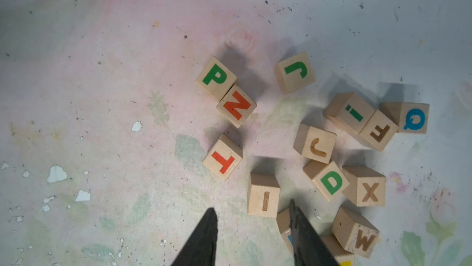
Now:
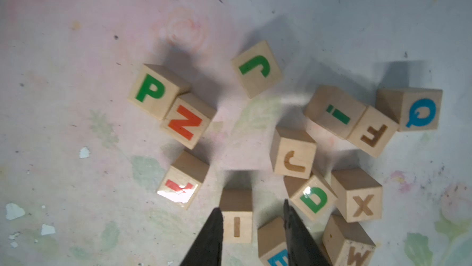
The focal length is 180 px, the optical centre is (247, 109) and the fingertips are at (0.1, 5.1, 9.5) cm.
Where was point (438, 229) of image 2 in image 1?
[429, 230]
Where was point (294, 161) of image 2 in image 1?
[318, 147]
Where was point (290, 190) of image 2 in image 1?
[312, 173]
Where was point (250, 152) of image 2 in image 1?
[278, 142]
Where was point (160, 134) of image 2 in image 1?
[205, 117]
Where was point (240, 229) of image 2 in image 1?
[268, 204]
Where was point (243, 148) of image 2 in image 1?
[272, 138]
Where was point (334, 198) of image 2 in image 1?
[348, 183]
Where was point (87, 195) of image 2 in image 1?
[129, 166]
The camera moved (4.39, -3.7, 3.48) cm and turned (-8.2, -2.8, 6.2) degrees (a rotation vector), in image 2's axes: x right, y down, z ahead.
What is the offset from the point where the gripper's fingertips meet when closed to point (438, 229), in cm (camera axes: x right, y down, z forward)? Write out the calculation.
Same point in image 1: (429, 230)
Lens distortion: small
With the camera's turn undone = (429, 230) rotated by (8.2, 2.8, -6.2) degrees = (443, 181)
Shift in y = 181 - 229 = -48 px
Pixels from centre = 181 - 109 = 72 px
Depth = (focal length * move down - pixels from centre * move ahead) / shift = (180 * (-3.7) - 72 * 3.48) / (-48) = (-666 - 250.56) / (-48) = -916.56 / (-48) = 19.1 cm
Right of the camera ≈ 20.4 cm
Down from the camera ≈ 11.9 cm
Offset = (right, down, depth) - fingertips = (20.4, 11.9, 19.1) - (0.1, 5.1, 9.5) = (20.3, 6.8, 9.6) cm
Would closing now pinch that exact spot? no
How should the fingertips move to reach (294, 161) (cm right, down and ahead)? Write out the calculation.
Same point in image 1: (318, 147)
Lens distortion: small
With the camera's turn undone = (318, 147) rotated by (8.2, 2.8, -6.2) degrees = (329, 113)
Shift in y = 113 - 161 = -48 px
Pixels from centre = 113 - 109 = 4 px
Depth = (focal length * move down - pixels from centre * move ahead) / shift = (180 * (-3.7) - 4 * 3.48) / (-48) = (-666 - 13.92) / (-48) = -679.92 / (-48) = 14.2 cm
Right of the camera ≈ 3.7 cm
Down from the camera ≈ 3.8 cm
Offset = (right, down, depth) - fingertips = (3.7, 3.8, 14.2) - (0.1, 5.1, 9.5) = (3.6, -1.3, 4.7) cm
Would closing now pinch that exact spot? no
